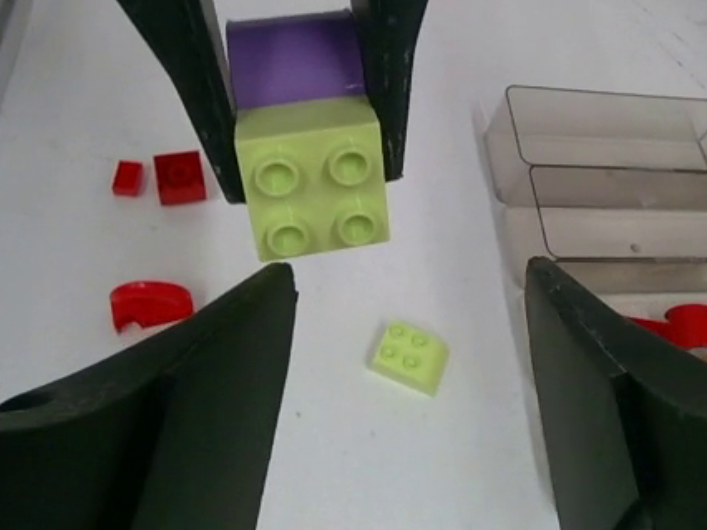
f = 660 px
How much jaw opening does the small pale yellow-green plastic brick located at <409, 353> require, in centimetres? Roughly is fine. 5 centimetres
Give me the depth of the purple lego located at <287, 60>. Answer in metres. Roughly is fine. 0.16 metres
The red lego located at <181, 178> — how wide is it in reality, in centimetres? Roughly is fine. 3 centimetres
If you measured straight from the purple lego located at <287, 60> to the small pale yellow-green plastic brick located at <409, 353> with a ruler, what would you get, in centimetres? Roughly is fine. 31 centimetres
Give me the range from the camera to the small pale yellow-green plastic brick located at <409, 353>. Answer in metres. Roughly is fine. 0.43 metres
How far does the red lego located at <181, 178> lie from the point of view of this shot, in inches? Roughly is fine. 18 inches
